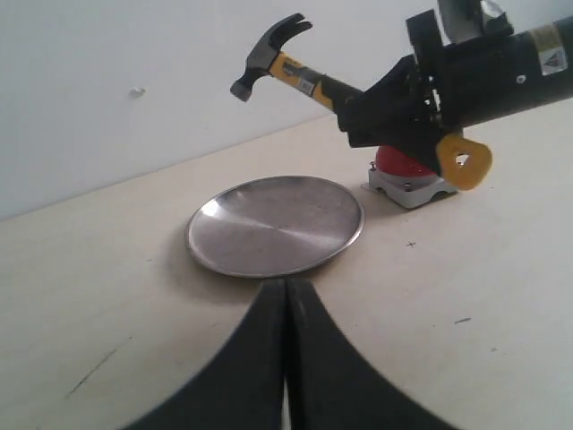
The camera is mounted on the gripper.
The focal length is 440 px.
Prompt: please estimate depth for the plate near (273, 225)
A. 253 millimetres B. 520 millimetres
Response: B.

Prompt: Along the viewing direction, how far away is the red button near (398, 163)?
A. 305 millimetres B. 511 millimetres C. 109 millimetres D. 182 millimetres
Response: B.

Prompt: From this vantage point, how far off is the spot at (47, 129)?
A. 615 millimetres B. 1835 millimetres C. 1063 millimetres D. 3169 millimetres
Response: A.

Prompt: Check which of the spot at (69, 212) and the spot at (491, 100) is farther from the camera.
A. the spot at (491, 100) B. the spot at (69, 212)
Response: B.

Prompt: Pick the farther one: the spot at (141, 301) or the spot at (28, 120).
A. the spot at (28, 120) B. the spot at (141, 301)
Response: A.

